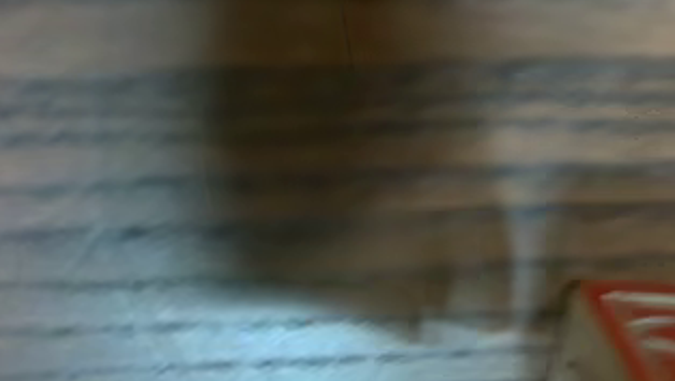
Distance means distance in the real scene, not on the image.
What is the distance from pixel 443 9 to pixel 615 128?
0.030 metres

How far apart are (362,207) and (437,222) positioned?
0.011m

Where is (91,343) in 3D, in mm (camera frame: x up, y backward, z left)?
(-22, -108, 34)

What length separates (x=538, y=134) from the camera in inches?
3.69

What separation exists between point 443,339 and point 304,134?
39 mm

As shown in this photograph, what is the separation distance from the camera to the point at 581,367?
97 mm

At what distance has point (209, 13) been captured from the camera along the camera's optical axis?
0.089 meters

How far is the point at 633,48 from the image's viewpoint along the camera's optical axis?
0.088 meters

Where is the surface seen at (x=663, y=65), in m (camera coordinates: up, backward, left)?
(0.017, -0.089, -0.044)

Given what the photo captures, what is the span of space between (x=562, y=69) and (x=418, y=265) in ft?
0.115

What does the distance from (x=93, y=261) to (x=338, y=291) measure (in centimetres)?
3.3

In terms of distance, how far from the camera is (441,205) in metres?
0.098

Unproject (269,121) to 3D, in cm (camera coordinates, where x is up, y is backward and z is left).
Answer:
(0.9, -9.4, 0.8)

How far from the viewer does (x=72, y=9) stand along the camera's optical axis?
89 millimetres

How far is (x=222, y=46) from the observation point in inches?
3.56

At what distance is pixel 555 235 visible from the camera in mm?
100

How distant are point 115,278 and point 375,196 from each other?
38 mm

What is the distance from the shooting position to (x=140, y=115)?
9.4cm
